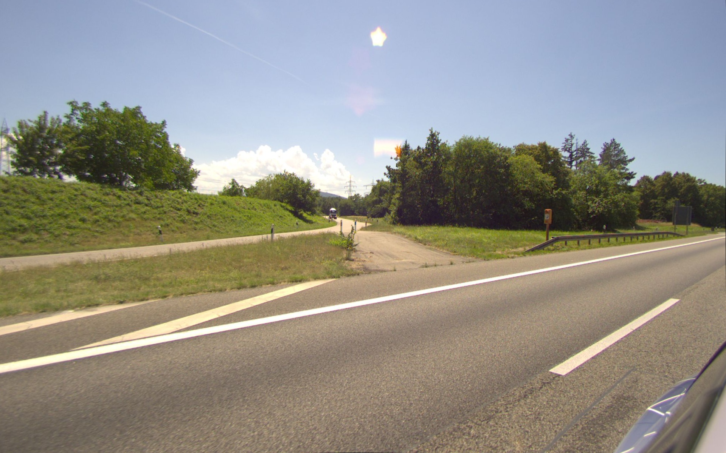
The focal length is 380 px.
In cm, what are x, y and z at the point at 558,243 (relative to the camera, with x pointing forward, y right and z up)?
(2216, 1185, -120)

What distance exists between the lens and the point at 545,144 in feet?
148

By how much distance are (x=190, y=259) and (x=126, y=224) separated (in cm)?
1563

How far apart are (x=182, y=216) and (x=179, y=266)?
64.3ft

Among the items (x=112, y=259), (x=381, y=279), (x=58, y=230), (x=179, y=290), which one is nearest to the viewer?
(x=179, y=290)

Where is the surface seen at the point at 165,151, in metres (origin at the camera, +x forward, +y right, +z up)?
(33.95, -17.48, 6.18)

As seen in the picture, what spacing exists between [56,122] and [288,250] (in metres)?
24.0

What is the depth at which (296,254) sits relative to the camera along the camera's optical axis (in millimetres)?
14076

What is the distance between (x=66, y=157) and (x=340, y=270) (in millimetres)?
27887

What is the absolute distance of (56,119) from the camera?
27.0m

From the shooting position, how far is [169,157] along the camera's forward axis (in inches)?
1365

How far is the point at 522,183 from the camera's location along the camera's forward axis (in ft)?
138

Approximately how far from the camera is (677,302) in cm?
707

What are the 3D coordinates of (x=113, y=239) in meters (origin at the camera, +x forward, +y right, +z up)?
(21.90, -14.28, -0.99)

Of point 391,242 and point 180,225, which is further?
point 180,225

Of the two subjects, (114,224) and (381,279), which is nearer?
(381,279)

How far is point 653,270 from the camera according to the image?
12.0 m

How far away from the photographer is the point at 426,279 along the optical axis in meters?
9.73

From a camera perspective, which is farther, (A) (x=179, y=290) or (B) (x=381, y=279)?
(B) (x=381, y=279)

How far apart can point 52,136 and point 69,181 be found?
4971mm

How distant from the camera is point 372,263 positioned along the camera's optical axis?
13043mm

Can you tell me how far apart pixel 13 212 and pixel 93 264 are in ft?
46.6

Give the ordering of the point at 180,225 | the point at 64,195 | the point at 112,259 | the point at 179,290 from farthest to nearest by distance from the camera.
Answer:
the point at 180,225 > the point at 64,195 > the point at 112,259 > the point at 179,290
